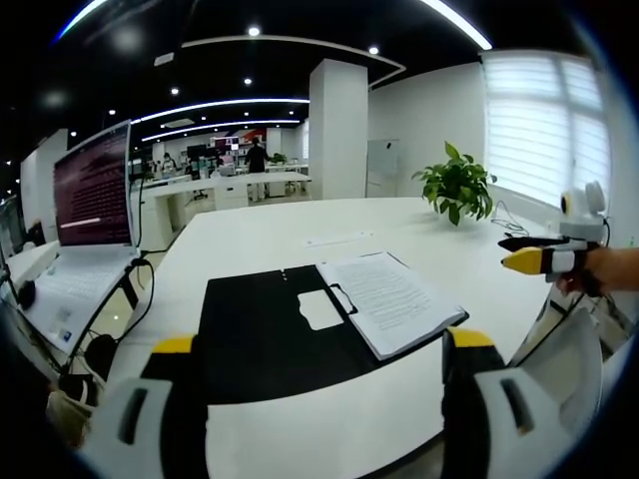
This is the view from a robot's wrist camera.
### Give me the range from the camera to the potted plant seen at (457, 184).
2.5 feet

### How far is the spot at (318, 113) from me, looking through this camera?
8.9 feet

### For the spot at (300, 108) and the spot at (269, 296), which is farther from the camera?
the spot at (300, 108)

